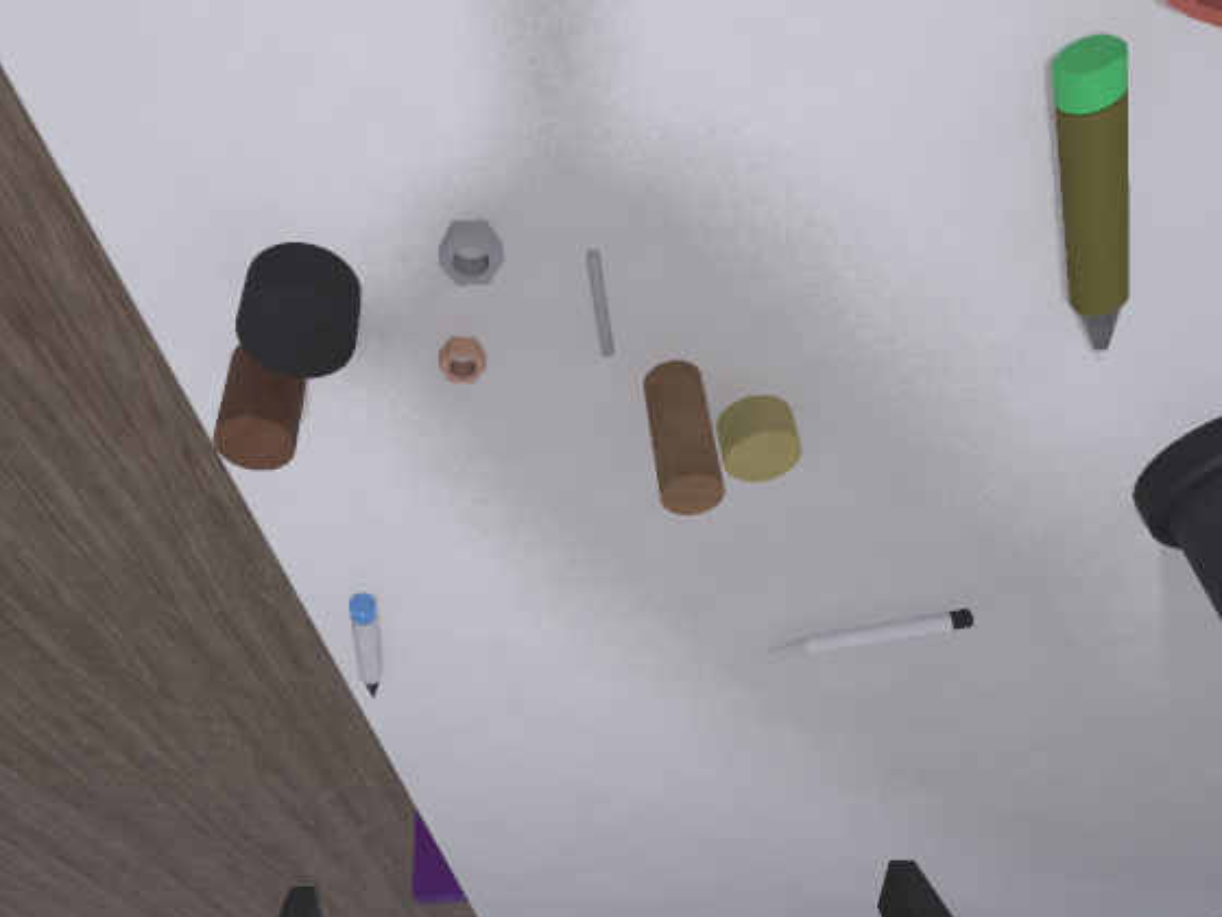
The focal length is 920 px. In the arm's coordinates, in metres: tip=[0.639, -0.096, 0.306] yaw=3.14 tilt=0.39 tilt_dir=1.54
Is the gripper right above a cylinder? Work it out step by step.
Cylinder: pixel (681, 439)
Going straight down, the gripper lands at: (534, 13)
Offset right in the picture: about 0.052 m
Offset up in the picture: about -0.134 m
Picture right, in the arm's axes = (cos(yaw), sin(yaw)) = (cos(3.14), sin(3.14)) = (-1.000, 0.002)
Picture up, in the arm's axes = (-sin(yaw), cos(yaw)) = (-0.002, -1.000)
Move = offset right * picture right + offset up * picture up = 0.052 * (-1.000, 0.002) + (-0.134) * (-0.002, -1.000) = (-0.052, 0.134) m
Target = tip + move = (0.639, -0.096) + (-0.052, 0.134) = (0.587, 0.038) m
Distance to move = sqrt((-0.052)^2 + 0.134^2) = 0.144 m
Lined up (within 0.02 m)? 0.144 >= 0.02, so no
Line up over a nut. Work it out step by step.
Nut: pixel (470, 267)
Going straight down, the gripper lands at: (534, 13)
Offset right in the picture: about -0.023 m
Offset up in the picture: about -0.082 m
Picture right, in the arm's axes = (cos(yaw), sin(yaw)) = (cos(3.14), sin(3.14)) = (-1.000, 0.002)
Picture up, in the arm's axes = (-sin(yaw), cos(yaw)) = (-0.002, -1.000)
Move = offset right * picture right + offset up * picture up = -0.023 * (-1.000, 0.002) + (-0.082) * (-0.002, -1.000) = (0.023, 0.082) m
Target = tip + move = (0.639, -0.096) + (0.023, 0.082) = (0.662, -0.014) m
Distance to move = sqrt(0.023^2 + 0.082^2) = 0.085 m
Lined up before the move (within 0.02 m)? 0.085 >= 0.02, so no
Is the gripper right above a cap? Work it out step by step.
Cap: pixel (300, 311)
Going straight down, the gripper lands at: (534, 13)
Offset right in the picture: about -0.080 m
Offset up in the picture: about -0.083 m
Picture right, in the arm's axes = (cos(yaw), sin(yaw)) = (cos(3.14), sin(3.14)) = (-1.000, 0.002)
Picture up, in the arm's axes = (-sin(yaw), cos(yaw)) = (-0.002, -1.000)
Move = offset right * picture right + offset up * picture up = -0.080 * (-1.000, 0.002) + (-0.083) * (-0.002, -1.000) = (0.080, 0.083) m
Target = tip + move = (0.639, -0.096) + (0.080, 0.083) = (0.719, -0.013) m
Distance to move = sqrt(0.080^2 + 0.083^2) = 0.115 m
Lined up (within 0.02 m)? 0.115 >= 0.02, so no
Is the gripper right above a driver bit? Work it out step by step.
Driver bit: pixel (601, 302)
Going straight down, the gripper lands at: (534, 13)
Offset right in the picture: about 0.023 m
Offset up in the picture: about -0.100 m
Picture right, in the arm's axes = (cos(yaw), sin(yaw)) = (cos(3.14), sin(3.14)) = (-1.000, 0.002)
Picture up, in the arm's axes = (-sin(yaw), cos(yaw)) = (-0.002, -1.000)
Move = offset right * picture right + offset up * picture up = 0.023 * (-1.000, 0.002) + (-0.100) * (-0.002, -1.000) = (-0.023, 0.100) m
Target = tip + move = (0.639, -0.096) + (-0.023, 0.100) = (0.616, 0.004) m
Distance to move = sqrt((-0.023)^2 + 0.100^2) = 0.103 m
Lined up (within 0.02 m)? 0.103 >= 0.02, so no
